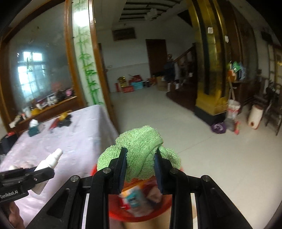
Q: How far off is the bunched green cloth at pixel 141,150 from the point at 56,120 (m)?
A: The vector from the point at 56,120 to the bunched green cloth at pixel 141,150 has a length of 0.810 m.
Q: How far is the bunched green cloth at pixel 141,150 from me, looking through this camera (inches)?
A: The z-distance from the camera to the bunched green cloth at pixel 141,150 is 4.3 in.
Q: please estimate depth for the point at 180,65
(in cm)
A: The z-distance from the camera to the point at 180,65 is 253.0 cm.
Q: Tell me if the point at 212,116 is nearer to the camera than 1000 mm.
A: nope
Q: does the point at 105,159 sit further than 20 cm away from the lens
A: nope
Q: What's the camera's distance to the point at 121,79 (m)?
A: The point at 121,79 is at a depth of 4.096 m.
